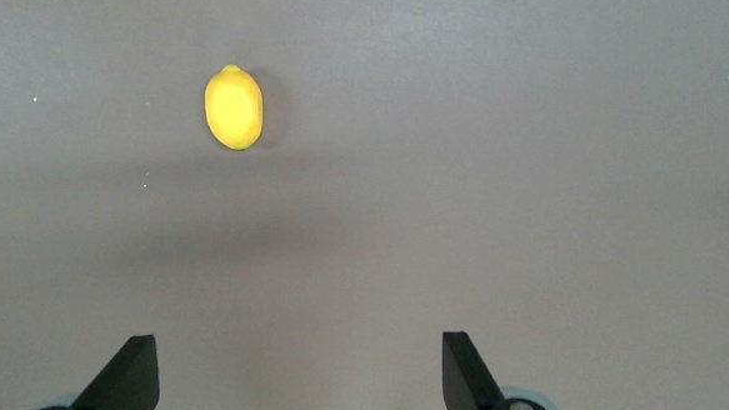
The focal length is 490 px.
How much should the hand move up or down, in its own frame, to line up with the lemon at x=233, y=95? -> up by 92 mm
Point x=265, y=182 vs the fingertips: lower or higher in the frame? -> higher
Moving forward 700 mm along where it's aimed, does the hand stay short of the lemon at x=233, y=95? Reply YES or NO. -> NO
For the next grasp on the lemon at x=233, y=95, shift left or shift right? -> left
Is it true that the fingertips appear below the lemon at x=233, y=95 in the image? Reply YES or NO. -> YES
